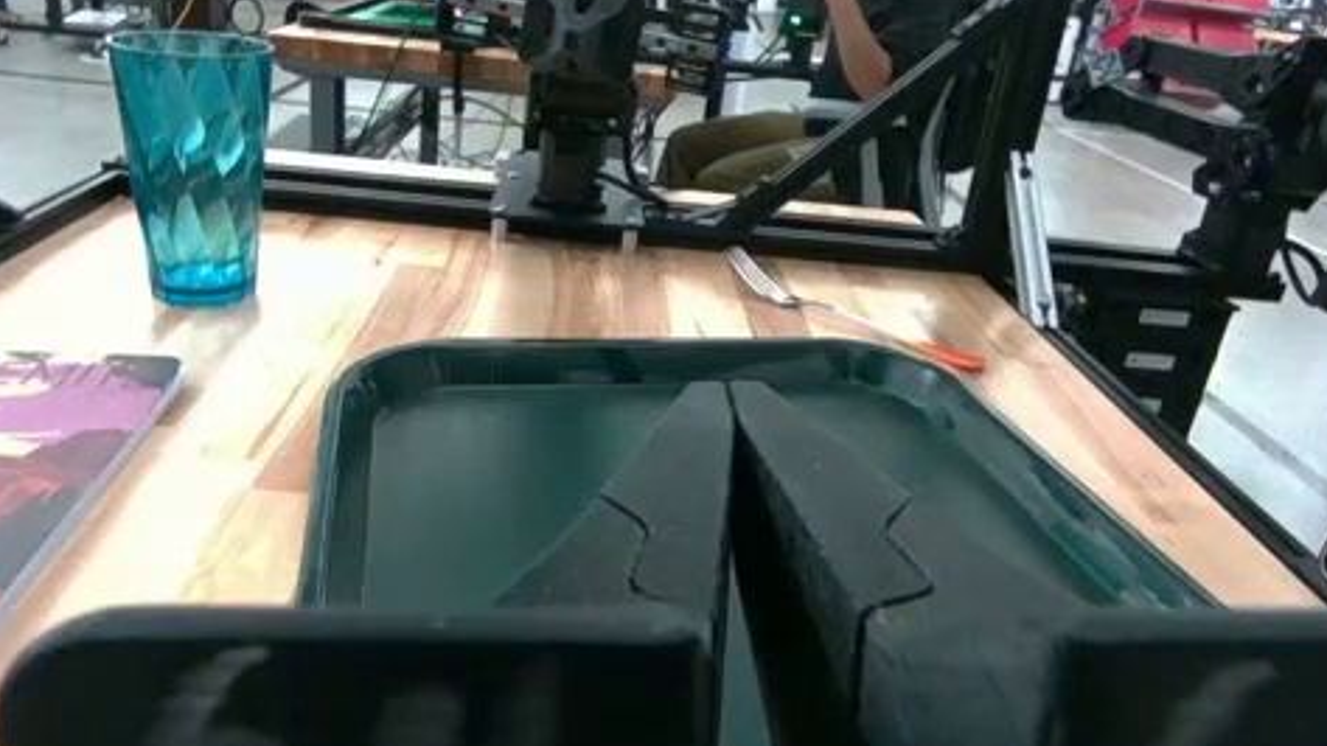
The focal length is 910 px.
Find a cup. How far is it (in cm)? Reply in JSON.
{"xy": [192, 77], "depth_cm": 52.1}
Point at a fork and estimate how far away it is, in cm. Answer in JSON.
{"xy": [753, 276], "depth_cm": 72.9}
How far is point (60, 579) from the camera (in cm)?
33.7
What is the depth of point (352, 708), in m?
0.035
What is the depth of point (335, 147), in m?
1.847
